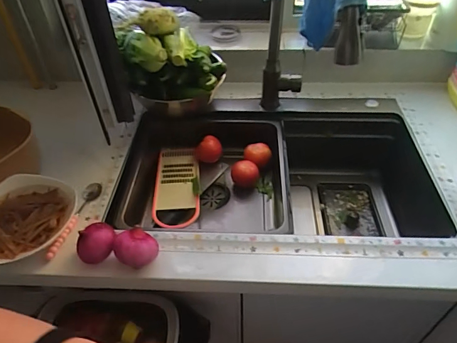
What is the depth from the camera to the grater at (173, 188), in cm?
86.1
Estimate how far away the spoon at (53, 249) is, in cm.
67.1
